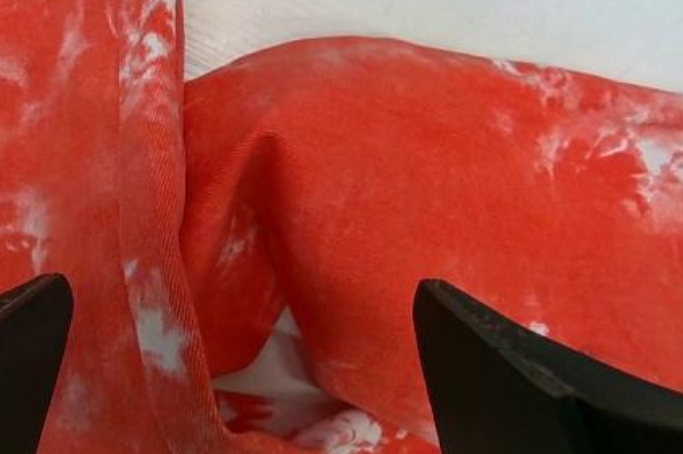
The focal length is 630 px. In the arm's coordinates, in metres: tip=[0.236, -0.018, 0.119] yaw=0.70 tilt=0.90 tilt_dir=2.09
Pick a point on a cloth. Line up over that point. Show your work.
Cloth: at (245, 219)
Spot straight below the gripper: (203, 266)
Error right in the picture: about 0.015 m
Error up in the picture: about 0.016 m
Picture right, in the arm's axes = (cos(yaw), sin(yaw)) = (cos(0.70), sin(0.70)) = (0.765, 0.644)
Picture up, in the arm's axes = (-sin(yaw), cos(yaw)) = (-0.644, 0.765)
Move = error right * picture right + error up * picture up = 0.015 * (0.765, 0.644) + 0.016 * (-0.644, 0.765) = (0.001, 0.022) m
New position = tip + move = (0.236, -0.018) + (0.001, 0.022) = (0.237, 0.004) m
Distance to move = sqrt(0.001^2 + 0.022^2) = 0.022 m
Already lined up (within 0.02 m)? 0.022 >= 0.02, so no
